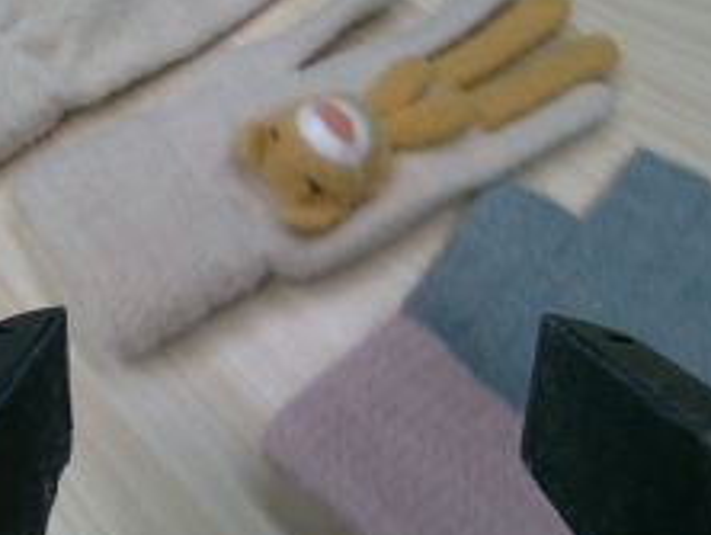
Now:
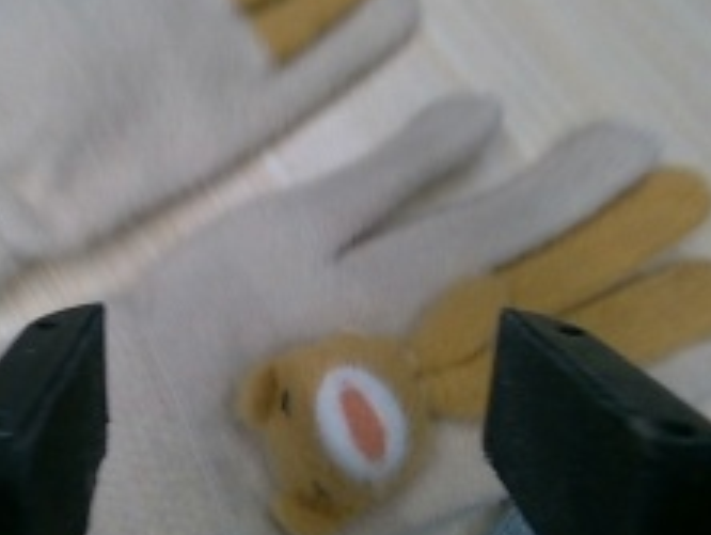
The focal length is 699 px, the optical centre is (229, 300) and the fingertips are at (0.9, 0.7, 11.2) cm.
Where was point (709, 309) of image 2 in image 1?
[587, 59]
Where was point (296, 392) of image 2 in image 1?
[281, 126]
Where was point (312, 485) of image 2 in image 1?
[306, 183]
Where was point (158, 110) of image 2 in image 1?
[151, 1]
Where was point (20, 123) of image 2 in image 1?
[52, 12]
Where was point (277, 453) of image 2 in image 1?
[276, 176]
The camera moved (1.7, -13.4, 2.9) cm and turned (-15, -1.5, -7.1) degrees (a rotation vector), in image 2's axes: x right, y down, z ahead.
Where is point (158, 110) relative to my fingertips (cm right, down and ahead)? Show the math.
In image 1: (151, 1)
Lens distortion: small
Corrected for the turn = (151, 1) rotated by (15, 1.5, 7.1) degrees = (214, -256)
Parallax in y = -256 - 110 = -366 px
Pixels from centre = -256 - 300 = -556 px
Depth = (focal length * move down - pixels from centre * move ahead) / parallax = (699 * (-13.4) - (-556) * 2.9) / (-366) = (-9366.6 - (-1612.4)) / (-366) = -7754.2 / (-366) = 21.2 cm
Right of the camera = (x - centre x) * depth / focal length = (158 - 229) * 21.2 / 699 = -2.2 cm
Down from the camera = (y - centre y) * depth / focal length = (110 - 300) * 21.2 / 699 = -5.8 cm
Offset = (right, down, depth) - fingertips = (-2.2, -5.8, 21.2) - (0.9, 0.7, 11.2) = (-3.1, -6.5, 10.0) cm
Between the fingers? no
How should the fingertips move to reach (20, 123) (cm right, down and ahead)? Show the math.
In image 1: (52, 12)
Lens distortion: small
Corrected for the turn = (52, 12) rotated by (15, 1.5, 7.1) degrees = (99, -255)
Parallax in y = -255 - 123 = -378 px
Pixels from centre = -255 - 300 = -555 px
Depth = (focal length * move down - pixels from centre * move ahead) / parallax = (699 * (-13.4) - (-555) * 2.9) / (-378) = (-9366.6 - (-1609.5)) / (-378) = -7757.1 / (-378) = 20.5 cm
Right of the camera = (x - centre x) * depth / focal length = (20 - 229) * 20.5 / 699 = -6.1 cm
Down from the camera = (y - centre y) * depth / focal length = (123 - 300) * 20.5 / 699 = -5.2 cm
Offset = (right, down, depth) - fingertips = (-6.1, -5.2, 20.5) - (0.9, 0.7, 11.2) = (-7.0, -5.9, 9.3) cm
Between the fingers? no
